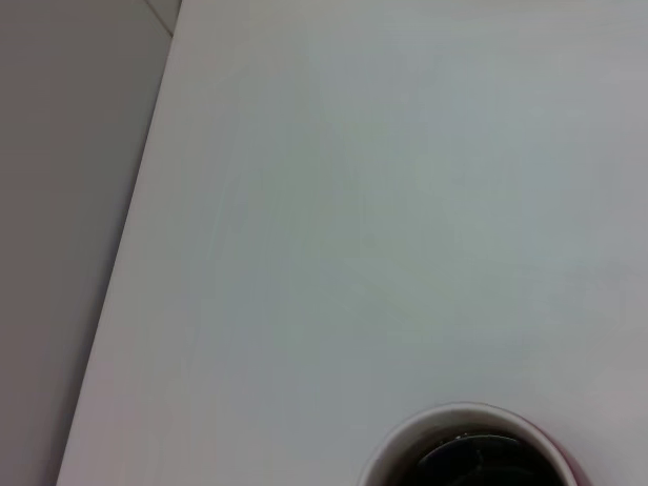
- Which object, the spot at pixel (225, 339) or the spot at pixel (329, 448), has more distance to the camera?
- the spot at pixel (225, 339)
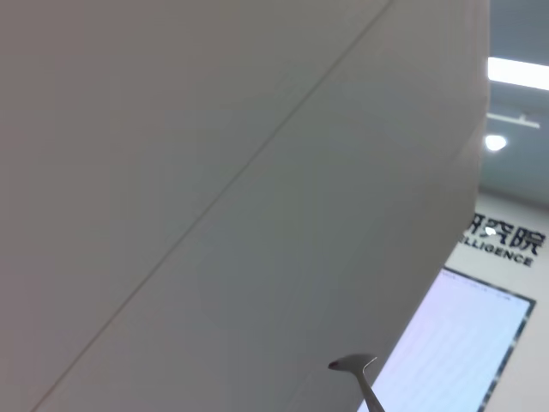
- Which object, the spot at pixel (135, 148) or the spot at pixel (144, 263), has more distance to the camera?
- the spot at pixel (144, 263)
